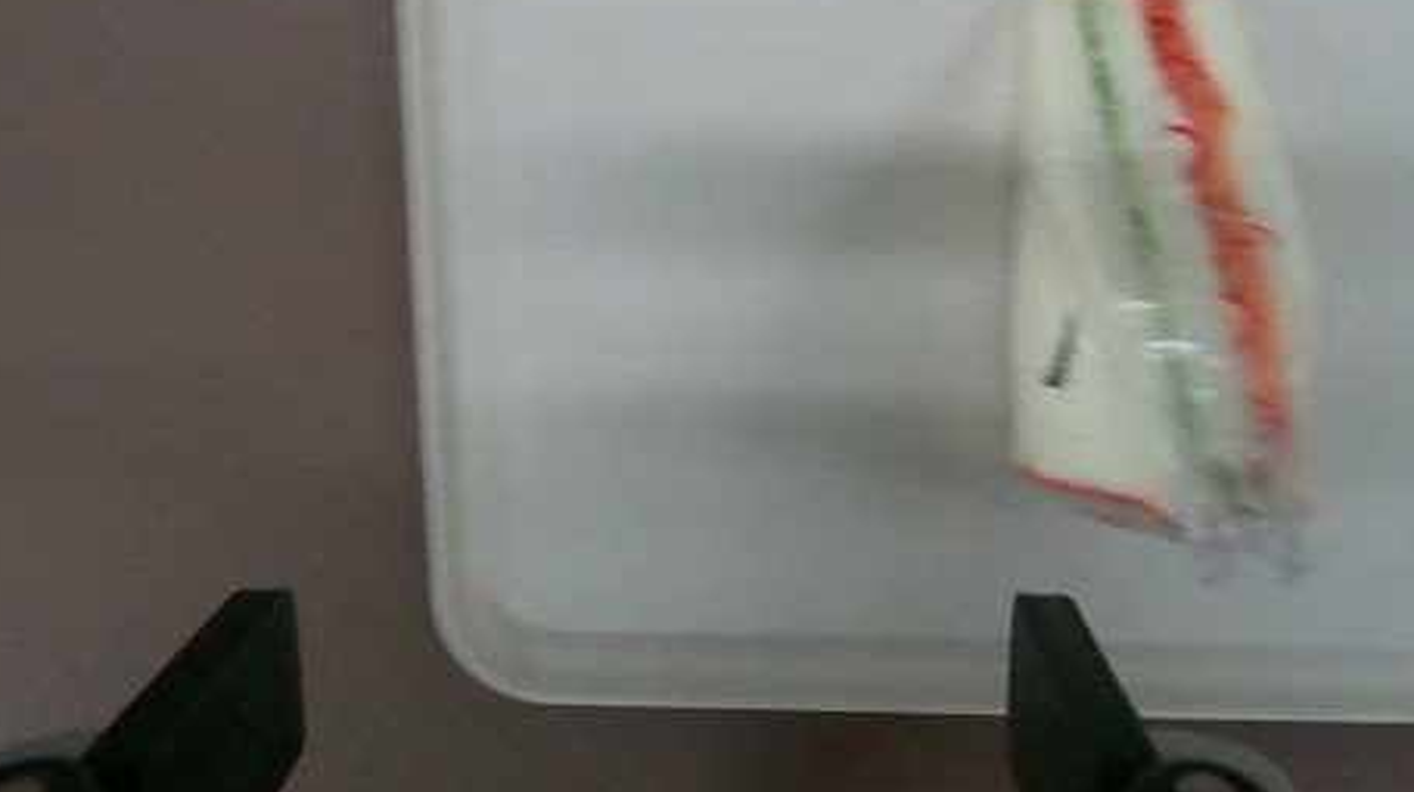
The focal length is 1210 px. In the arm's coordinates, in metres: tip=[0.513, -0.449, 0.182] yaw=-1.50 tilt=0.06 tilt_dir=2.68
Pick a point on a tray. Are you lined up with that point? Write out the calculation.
Tray: at (707, 1)
Where the gripper would land: (726, 270)
Error right in the image ~ -0.004 m
Error up in the image ~ 0.074 m
Image right, in the arm's axes = (cos(yaw), sin(yaw)) = (cos(-1.50), sin(-1.50)) = (0.071, -0.997)
Image up, in the arm's axes = (-sin(yaw), cos(yaw)) = (0.997, 0.071)
Move = error right * image right + error up * image up = -0.004 * (0.071, -0.997) + 0.074 * (0.997, 0.071) = (0.073, 0.009) m
New position = tip + move = (0.513, -0.449) + (0.073, 0.009) = (0.586, -0.440) m
Distance to move = sqrt(0.073**2 + 0.009**2) = 0.074 m
Lined up (within 0.02 m)? 0.074 >= 0.02, so no
